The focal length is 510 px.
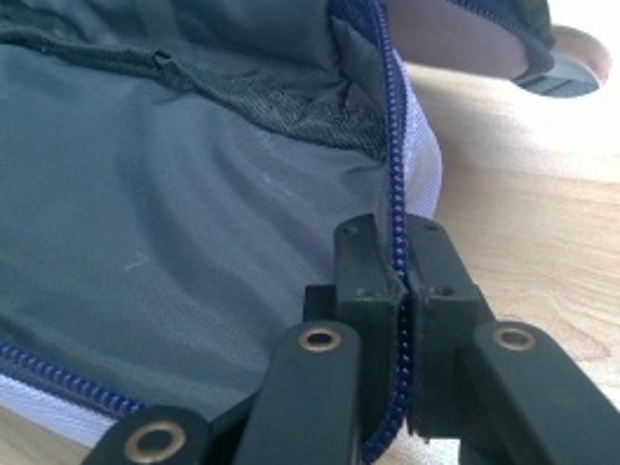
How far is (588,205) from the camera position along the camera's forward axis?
178 mm

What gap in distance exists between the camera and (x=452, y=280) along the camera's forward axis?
0.264ft

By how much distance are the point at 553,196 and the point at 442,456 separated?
0.101 metres

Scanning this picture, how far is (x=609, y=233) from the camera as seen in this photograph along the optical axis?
17.1 cm

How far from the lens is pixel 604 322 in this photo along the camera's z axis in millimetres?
155

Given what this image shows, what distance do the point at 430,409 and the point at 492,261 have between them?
105mm

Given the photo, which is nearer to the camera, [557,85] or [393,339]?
[393,339]

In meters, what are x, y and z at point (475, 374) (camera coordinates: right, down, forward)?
(0.023, 0.019, 0.069)

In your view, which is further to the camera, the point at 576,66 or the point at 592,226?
the point at 576,66

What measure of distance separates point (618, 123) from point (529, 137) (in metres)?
0.037

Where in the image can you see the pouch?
[81, 182]

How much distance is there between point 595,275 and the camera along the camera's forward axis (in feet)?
0.537

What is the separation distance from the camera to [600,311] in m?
0.157

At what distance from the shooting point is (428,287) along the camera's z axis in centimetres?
7.9

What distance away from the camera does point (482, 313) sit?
7.6cm

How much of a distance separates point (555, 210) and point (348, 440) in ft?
0.505

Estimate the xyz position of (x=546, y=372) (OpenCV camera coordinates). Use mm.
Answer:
(30, 18, 63)

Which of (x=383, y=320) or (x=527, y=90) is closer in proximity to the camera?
(x=383, y=320)
